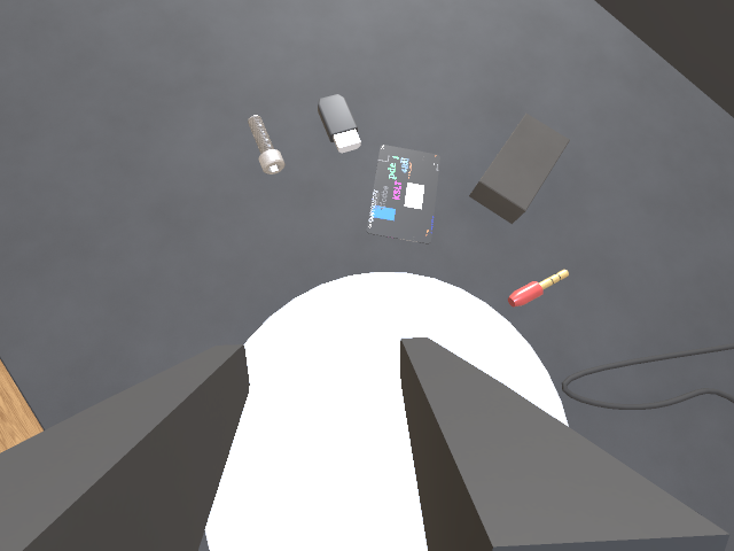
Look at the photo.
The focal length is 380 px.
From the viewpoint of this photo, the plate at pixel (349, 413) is 27 centimeters away.
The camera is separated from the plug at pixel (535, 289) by 30 centimeters.
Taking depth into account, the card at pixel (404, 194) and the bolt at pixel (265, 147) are 12 centimeters apart.
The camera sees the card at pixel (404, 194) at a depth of 32 centimeters.
